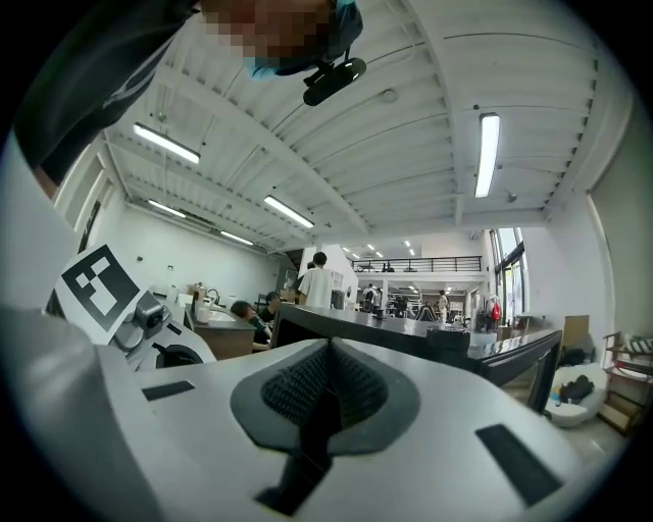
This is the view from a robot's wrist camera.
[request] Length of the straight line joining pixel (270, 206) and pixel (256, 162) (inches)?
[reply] It's about 53.2in.
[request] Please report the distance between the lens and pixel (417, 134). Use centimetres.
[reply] About 135.0cm from the camera.
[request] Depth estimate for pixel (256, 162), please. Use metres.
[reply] About 2.170m.
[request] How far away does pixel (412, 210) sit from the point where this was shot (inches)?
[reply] 109.7in from the camera.
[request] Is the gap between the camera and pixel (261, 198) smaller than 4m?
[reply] yep
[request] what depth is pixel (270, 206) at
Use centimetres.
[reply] The depth is 346.9cm.
